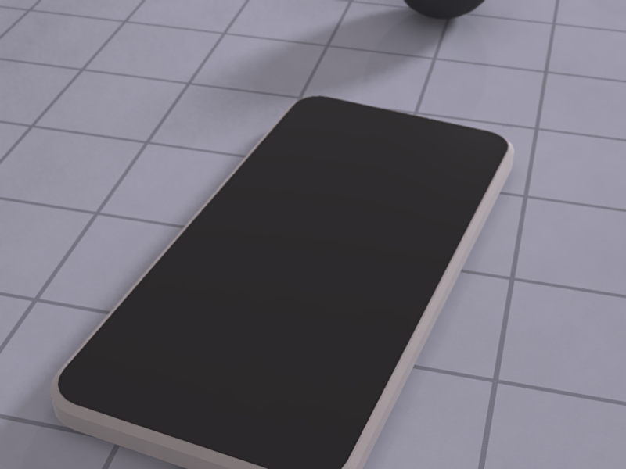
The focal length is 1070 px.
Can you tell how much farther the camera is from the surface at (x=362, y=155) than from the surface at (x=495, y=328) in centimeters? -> around 5.1cm
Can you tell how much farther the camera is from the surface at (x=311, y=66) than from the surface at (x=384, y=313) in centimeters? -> around 12.2cm
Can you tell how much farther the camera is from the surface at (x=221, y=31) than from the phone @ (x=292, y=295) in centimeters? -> around 13.9cm
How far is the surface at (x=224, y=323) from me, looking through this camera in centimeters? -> around 26.9cm
